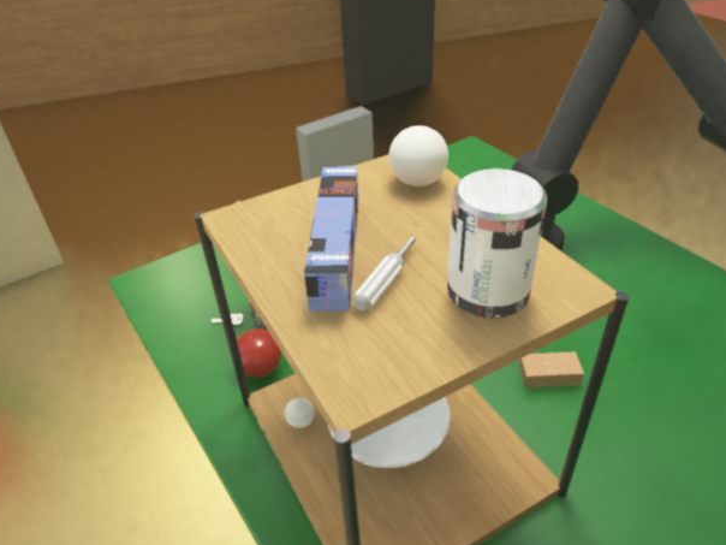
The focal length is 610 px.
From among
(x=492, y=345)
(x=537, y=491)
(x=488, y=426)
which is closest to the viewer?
(x=492, y=345)

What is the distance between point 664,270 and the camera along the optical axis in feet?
3.508

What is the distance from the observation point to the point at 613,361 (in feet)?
2.993

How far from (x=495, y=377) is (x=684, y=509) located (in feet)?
0.941

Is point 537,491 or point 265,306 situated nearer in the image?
point 265,306

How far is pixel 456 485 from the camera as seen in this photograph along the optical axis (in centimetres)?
74.9

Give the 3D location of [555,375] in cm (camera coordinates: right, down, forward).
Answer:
(27.6, 14.8, 86.5)

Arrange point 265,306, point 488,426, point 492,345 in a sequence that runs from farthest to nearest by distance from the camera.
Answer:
point 488,426 > point 265,306 > point 492,345

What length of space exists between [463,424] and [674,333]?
394mm

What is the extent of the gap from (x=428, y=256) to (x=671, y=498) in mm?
451

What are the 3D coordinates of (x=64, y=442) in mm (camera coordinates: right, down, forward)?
(-914, 519, 1864)

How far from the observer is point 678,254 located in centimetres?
110.1

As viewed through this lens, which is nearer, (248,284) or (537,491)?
(248,284)

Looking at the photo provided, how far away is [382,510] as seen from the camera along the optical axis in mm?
728

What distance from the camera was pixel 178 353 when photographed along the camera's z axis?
3.166 ft

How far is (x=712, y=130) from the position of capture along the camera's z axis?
933mm

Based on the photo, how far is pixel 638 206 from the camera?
270.3cm

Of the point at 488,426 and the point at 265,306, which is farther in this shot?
the point at 488,426

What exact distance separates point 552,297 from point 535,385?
14.57 inches

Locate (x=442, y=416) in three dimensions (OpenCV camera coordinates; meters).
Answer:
(0.104, 0.188, 0.791)

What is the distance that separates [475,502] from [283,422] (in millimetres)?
275

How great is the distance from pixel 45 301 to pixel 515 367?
2.074 meters

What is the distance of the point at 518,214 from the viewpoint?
458 millimetres
